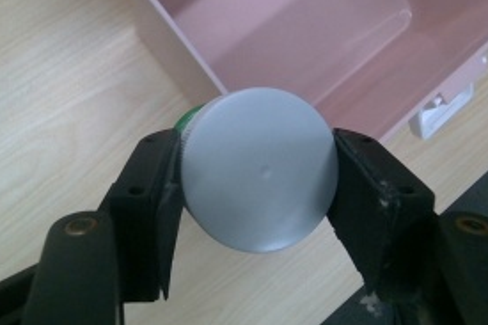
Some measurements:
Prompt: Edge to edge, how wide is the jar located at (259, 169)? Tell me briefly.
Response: To fit around the jar located at (259, 169), the fingers should spread 3.9 centimeters.

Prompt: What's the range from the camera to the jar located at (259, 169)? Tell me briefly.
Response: Seen from the camera, the jar located at (259, 169) lies at a depth of 9.3 centimeters.

